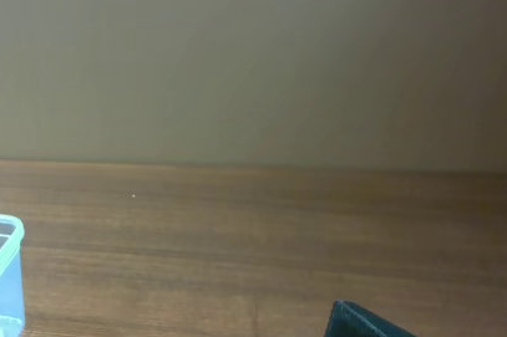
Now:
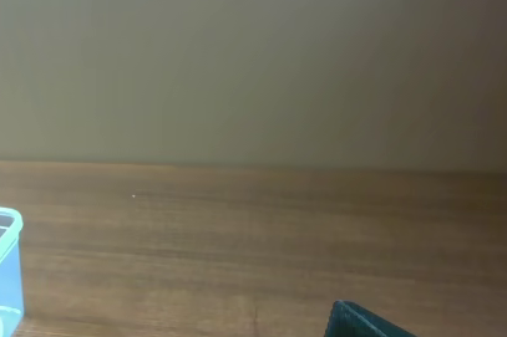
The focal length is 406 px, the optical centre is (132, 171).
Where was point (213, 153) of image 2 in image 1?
[213, 153]
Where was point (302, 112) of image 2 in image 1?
[301, 112]
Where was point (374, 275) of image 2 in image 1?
[373, 275]
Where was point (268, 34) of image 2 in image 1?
[268, 33]
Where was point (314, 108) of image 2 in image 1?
[314, 108]
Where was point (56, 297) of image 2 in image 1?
[57, 298]
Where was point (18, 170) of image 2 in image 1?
[18, 170]
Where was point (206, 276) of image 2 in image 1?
[206, 276]
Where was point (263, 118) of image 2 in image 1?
[263, 118]
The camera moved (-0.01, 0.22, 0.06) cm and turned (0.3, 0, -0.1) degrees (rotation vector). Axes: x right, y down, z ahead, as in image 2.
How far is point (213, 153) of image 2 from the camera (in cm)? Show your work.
Match in image 1: (213, 153)
Lens distortion: small
With the camera's turn undone = (213, 153) rotated by (-0.3, 0, 0.1) degrees = (213, 155)
Disparity in y = 155 - 153 = 2 px, too small to triangulate
Estimated depth ~ 63.2 cm
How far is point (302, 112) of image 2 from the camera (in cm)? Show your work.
Match in image 1: (301, 112)
Lens distortion: small
With the camera's turn undone = (301, 112) rotated by (-0.3, 0, 0.1) degrees = (301, 114)
Disparity in y = 114 - 112 = 2 px, too small to triangulate
Estimated depth ~ 59.1 cm
